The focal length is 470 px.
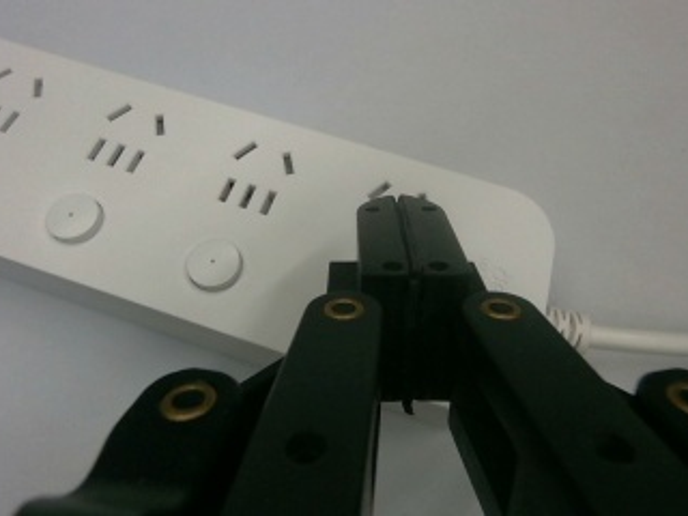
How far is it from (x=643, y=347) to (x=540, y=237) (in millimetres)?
47

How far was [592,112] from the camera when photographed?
18.7 centimetres

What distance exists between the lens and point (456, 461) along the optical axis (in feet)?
0.444

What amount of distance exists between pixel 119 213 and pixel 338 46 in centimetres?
12.0

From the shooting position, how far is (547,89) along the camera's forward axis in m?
0.192

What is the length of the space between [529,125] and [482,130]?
0.065ft

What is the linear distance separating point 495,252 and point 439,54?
0.110 m

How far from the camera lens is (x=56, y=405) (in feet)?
0.469

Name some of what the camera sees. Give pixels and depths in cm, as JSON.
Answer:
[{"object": "round button", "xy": [74, 218], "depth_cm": 13.2}]

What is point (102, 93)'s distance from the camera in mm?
152

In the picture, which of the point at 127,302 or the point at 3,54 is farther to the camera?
the point at 3,54

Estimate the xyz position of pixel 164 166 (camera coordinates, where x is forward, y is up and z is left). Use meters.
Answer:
(0.142, 0.027, 0.053)

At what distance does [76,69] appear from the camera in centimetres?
15.6

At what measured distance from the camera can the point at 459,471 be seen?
134 millimetres

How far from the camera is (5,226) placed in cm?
13.3

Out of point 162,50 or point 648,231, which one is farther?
point 162,50

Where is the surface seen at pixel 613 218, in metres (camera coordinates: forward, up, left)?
(0.168, 0.015, -0.100)

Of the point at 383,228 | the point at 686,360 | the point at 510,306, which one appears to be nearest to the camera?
the point at 510,306
